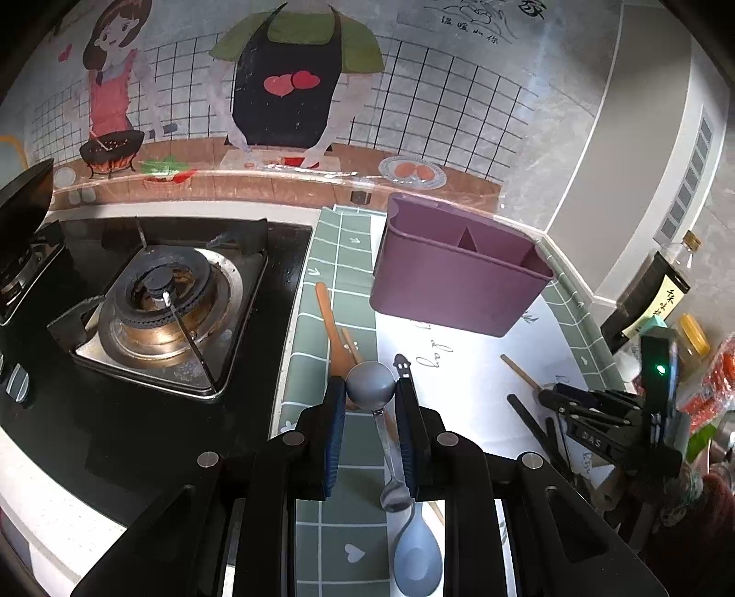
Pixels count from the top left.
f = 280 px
The estimated depth of the surface at (533,405) from the camera is 10 in.
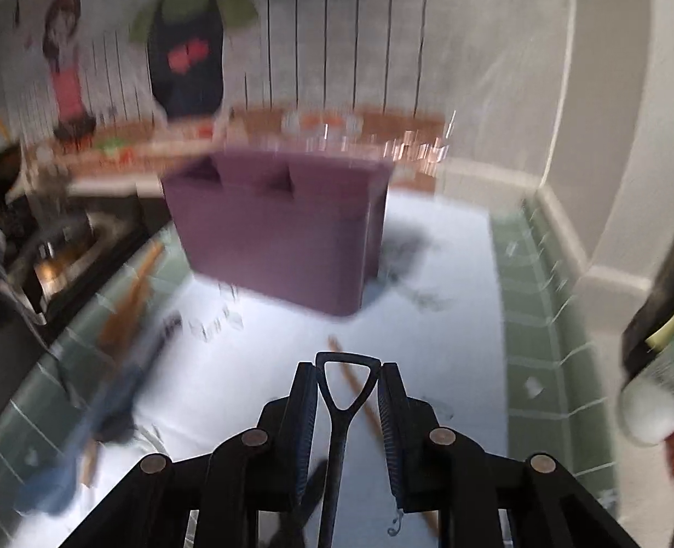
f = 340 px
The estimated depth of the surface at (445,181) from the camera is 17 in.
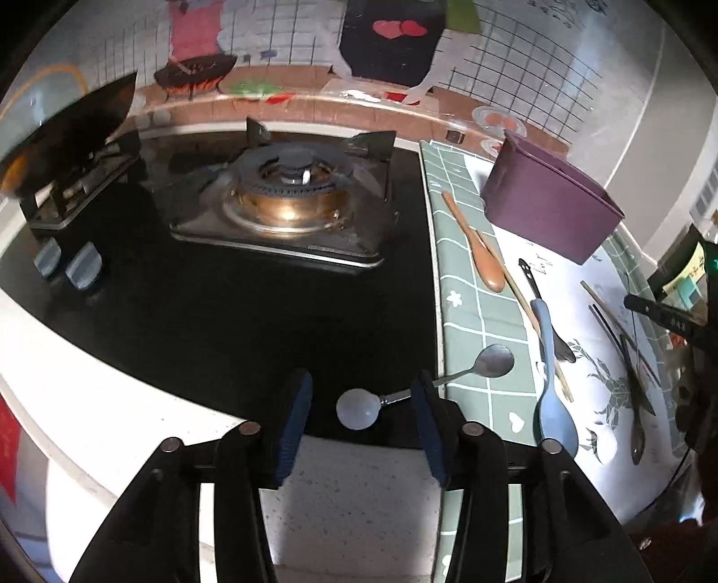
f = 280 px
The estimated depth of the surface at (205,432) from the camera is 5 in.
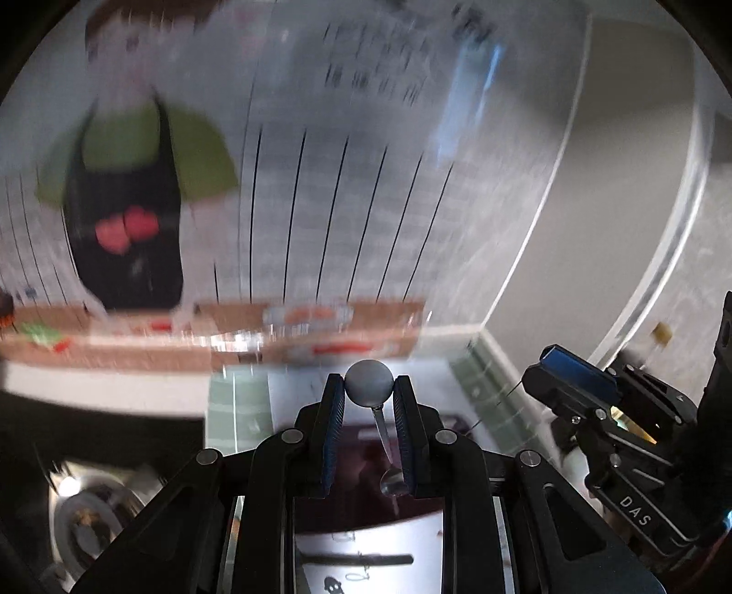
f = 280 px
The estimated depth of the surface at (430,525) from the camera is 10 in.
